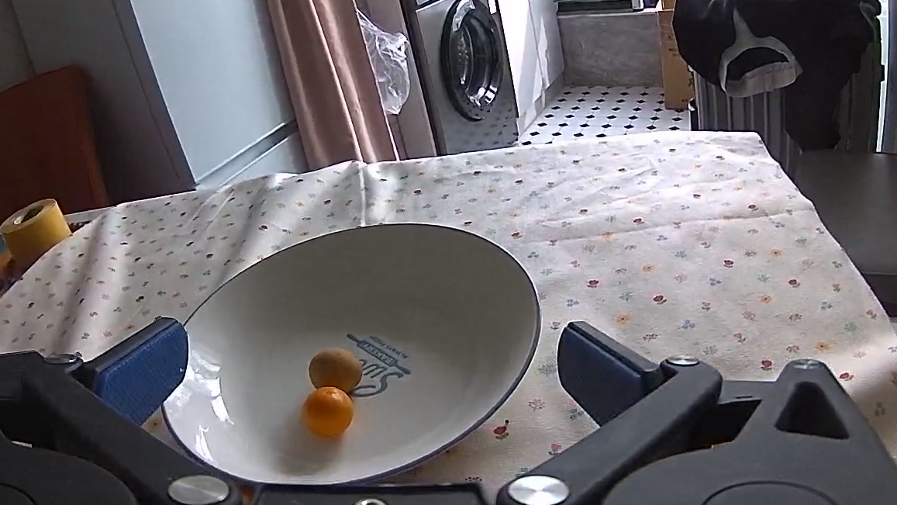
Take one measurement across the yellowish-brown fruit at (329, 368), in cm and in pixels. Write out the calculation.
Physical size ~ 2.9 cm
Edge pixels: (308, 365), (362, 374)
Size in the image = sqrt((362 - 308)**2 + (374 - 365)**2) = 55 px
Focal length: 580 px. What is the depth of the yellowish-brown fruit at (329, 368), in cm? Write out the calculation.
Depth = focal length * physical size / size in the image = 580 * 2.9 / 55 = 30.6 cm
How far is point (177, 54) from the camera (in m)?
1.088
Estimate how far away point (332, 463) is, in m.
0.257
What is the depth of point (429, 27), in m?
1.757
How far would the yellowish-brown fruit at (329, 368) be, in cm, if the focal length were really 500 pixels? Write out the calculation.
Depth = focal length * physical size / size in the image = 500 * 2.9 / 55 = 26.4 cm
